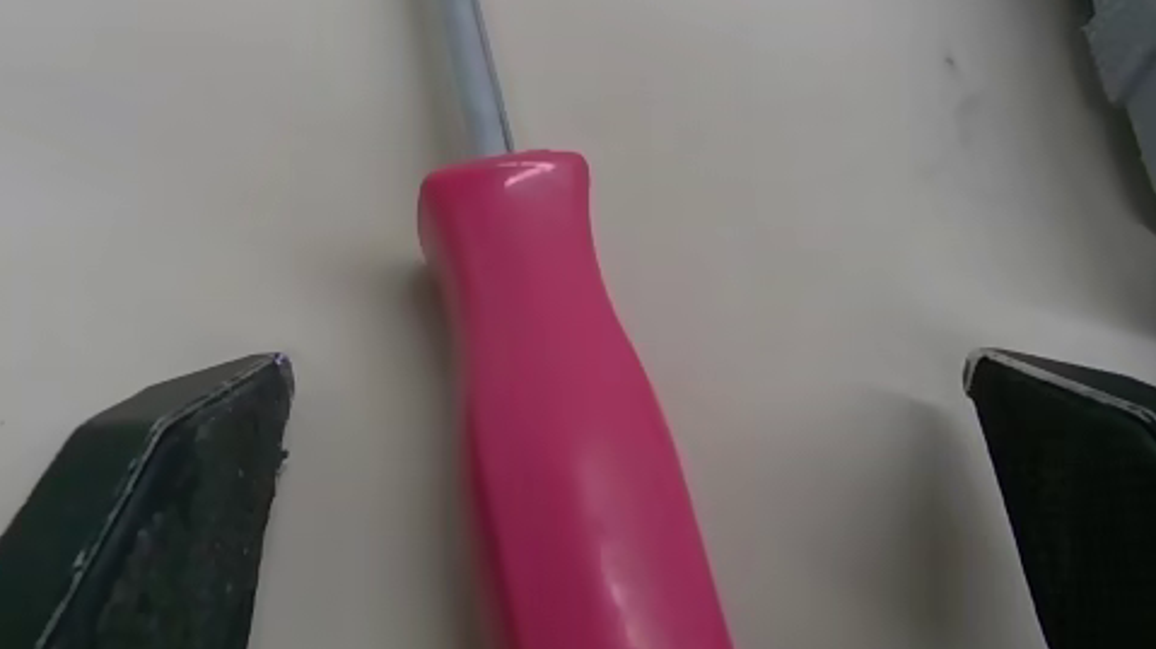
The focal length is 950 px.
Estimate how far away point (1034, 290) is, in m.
0.11
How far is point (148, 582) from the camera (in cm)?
6.5
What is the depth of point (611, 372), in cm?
8.9
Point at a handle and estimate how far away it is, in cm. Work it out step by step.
Location: (602, 560)
Edges: (480, 573), (698, 529)
Apparent span = √((698 - 480)² + (573 - 529)²) = 222 px
True span ≈ 2.0 cm
Distance = focal length · true span / apparent span = 950 · 2.0 / 222 = 8.6 cm
